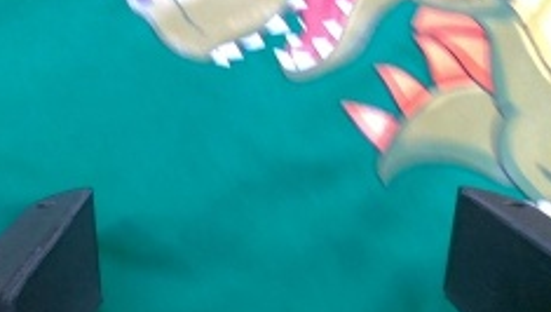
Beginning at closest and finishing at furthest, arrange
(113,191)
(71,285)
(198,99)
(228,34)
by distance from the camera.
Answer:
(71,285)
(113,191)
(198,99)
(228,34)

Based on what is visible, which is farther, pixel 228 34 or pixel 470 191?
pixel 228 34

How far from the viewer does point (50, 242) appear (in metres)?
0.071

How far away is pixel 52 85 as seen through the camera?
0.126m

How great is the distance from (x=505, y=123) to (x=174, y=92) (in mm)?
81

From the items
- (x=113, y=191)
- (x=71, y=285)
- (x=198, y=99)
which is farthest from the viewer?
(x=198, y=99)

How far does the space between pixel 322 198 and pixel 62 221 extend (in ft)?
0.177

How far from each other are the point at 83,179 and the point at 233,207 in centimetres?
3.1

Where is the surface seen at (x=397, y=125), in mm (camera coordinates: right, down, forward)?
(28, -7, 125)

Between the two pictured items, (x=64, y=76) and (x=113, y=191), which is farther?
(x=64, y=76)

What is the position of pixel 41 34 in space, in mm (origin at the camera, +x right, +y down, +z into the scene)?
(-63, -33, 134)

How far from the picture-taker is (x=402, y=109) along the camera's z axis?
12.8cm

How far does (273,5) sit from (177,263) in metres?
0.086

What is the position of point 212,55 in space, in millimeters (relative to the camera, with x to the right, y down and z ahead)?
(-17, -26, 131)

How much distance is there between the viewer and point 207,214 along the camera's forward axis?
0.099m

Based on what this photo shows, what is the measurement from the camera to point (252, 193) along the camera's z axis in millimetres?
105

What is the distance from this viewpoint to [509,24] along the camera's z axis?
6.35 inches

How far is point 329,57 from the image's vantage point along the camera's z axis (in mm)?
135

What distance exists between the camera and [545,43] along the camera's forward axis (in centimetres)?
15.9

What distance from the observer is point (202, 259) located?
0.096 metres

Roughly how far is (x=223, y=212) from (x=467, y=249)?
0.148ft

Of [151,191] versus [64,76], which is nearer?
[151,191]

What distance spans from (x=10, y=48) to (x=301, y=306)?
0.100m
